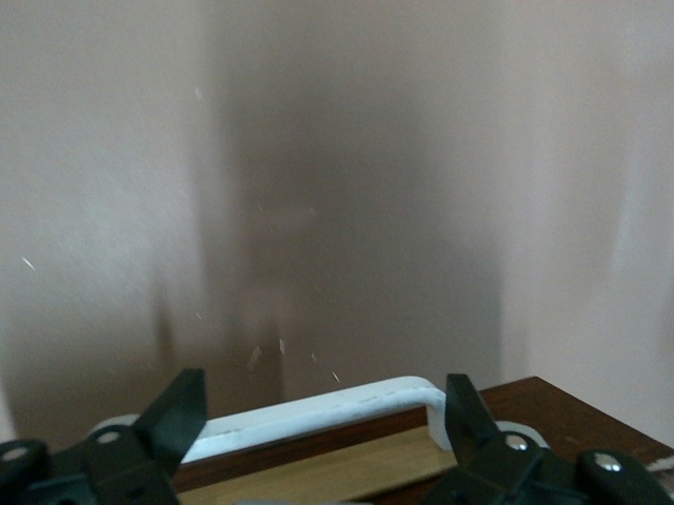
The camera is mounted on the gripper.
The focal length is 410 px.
the white handle at [317, 413] depth: 154 millimetres
pixel [1, 190] depth from viewpoint: 236 millimetres
3D dist pixel [63, 418] to pixel [294, 174]: 222 millimetres
range the white handle at [317, 413] to pixel [425, 330]: 197 millimetres
pixel [63, 418] depth from viewpoint: 264 millimetres
